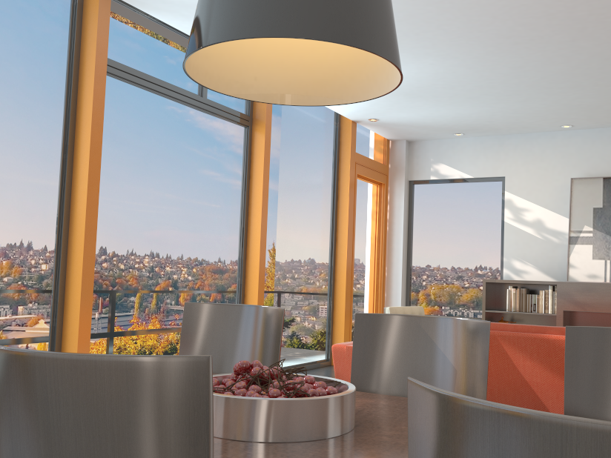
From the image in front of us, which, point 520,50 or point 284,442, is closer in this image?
point 284,442

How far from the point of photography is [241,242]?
6709 millimetres

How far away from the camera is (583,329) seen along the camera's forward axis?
76.6 inches

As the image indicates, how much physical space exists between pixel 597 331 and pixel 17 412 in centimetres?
164

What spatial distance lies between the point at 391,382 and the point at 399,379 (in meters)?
0.03

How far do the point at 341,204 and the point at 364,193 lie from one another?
2.33 feet

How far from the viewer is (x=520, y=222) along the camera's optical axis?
342 inches

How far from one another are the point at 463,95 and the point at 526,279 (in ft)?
9.33

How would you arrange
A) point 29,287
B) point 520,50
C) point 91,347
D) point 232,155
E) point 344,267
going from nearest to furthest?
point 29,287, point 91,347, point 520,50, point 232,155, point 344,267

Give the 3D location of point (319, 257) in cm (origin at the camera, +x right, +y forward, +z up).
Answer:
(18, 815, -35)

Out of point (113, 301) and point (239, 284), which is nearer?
point (113, 301)

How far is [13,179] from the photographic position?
4.50 m

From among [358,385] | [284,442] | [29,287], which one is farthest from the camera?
[29,287]

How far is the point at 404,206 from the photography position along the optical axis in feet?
31.0

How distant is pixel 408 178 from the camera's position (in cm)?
957

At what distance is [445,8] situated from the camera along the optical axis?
492 centimetres

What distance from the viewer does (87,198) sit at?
4785mm

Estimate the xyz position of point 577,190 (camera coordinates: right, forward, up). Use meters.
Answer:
(3.45, 8.21, 0.49)

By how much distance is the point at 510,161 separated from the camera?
29.0ft

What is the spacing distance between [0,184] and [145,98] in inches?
61.2

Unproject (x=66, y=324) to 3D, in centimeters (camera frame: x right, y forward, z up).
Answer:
(-171, 478, -68)

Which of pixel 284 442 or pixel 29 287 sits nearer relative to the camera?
pixel 284 442

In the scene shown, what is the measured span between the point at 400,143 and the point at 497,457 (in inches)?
359
